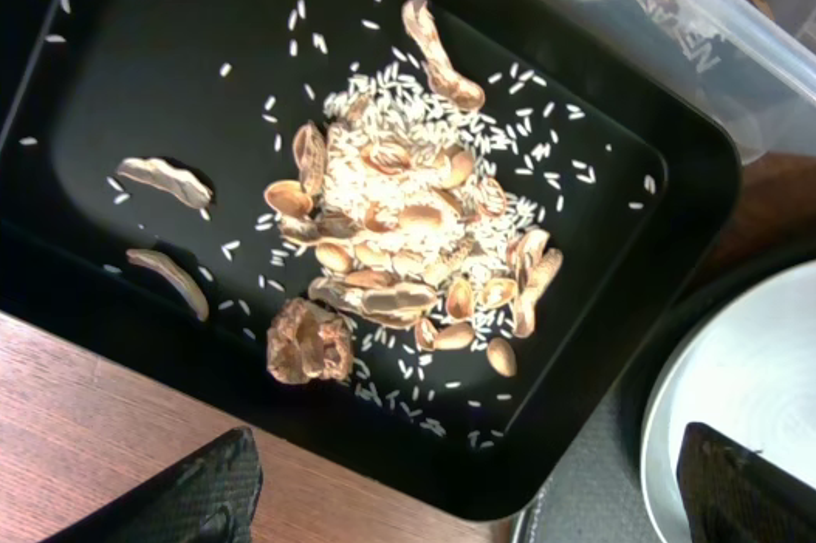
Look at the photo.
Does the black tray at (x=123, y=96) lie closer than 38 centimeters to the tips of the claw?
Yes

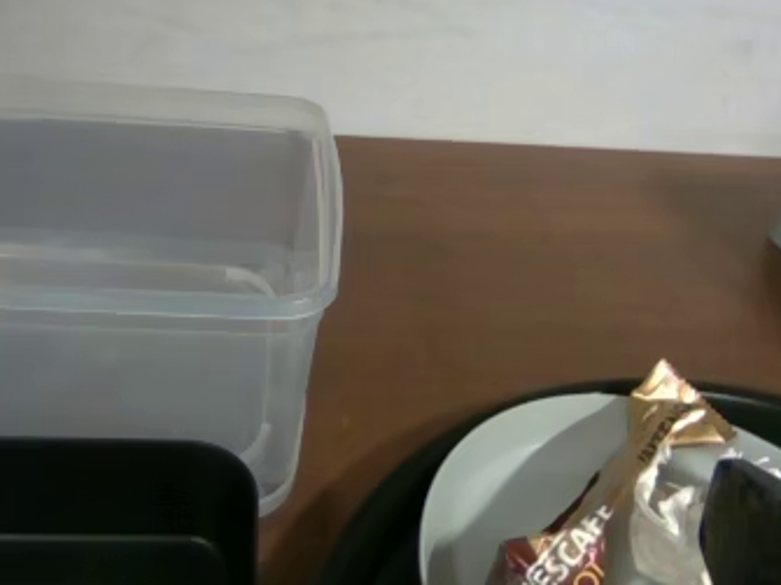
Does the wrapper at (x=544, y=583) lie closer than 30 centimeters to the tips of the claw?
Yes

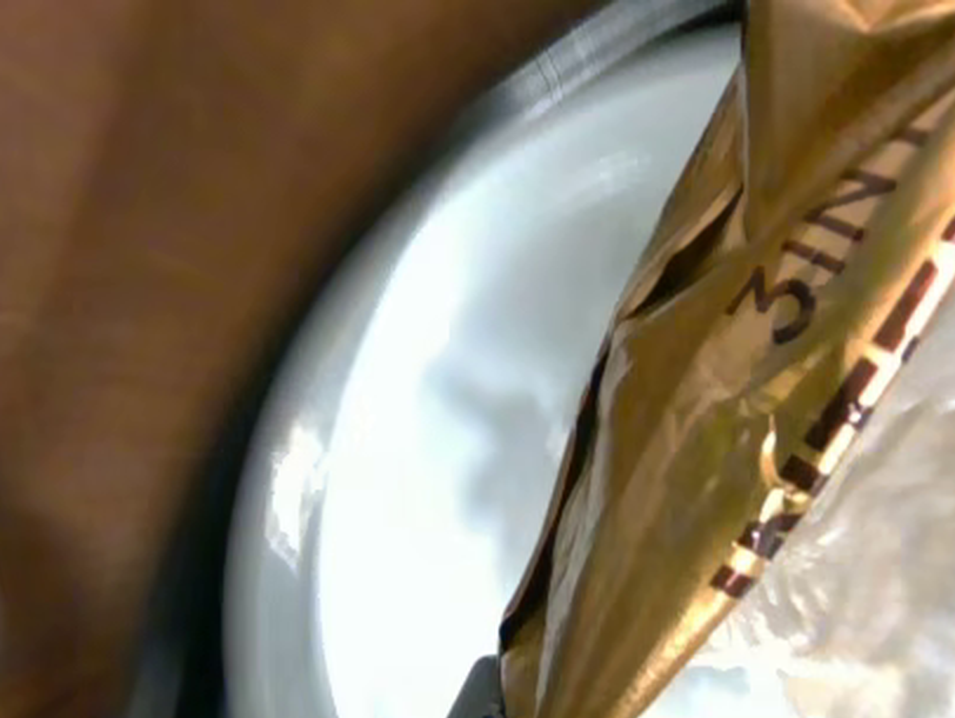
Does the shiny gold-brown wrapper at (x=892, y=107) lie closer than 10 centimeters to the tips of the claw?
Yes

